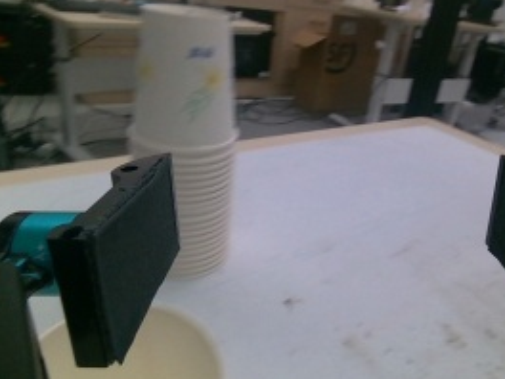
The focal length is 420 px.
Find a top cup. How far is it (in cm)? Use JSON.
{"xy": [184, 81], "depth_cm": 24.2}
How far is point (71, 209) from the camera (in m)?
0.361
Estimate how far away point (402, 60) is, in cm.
263.3
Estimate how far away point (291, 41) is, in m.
3.009
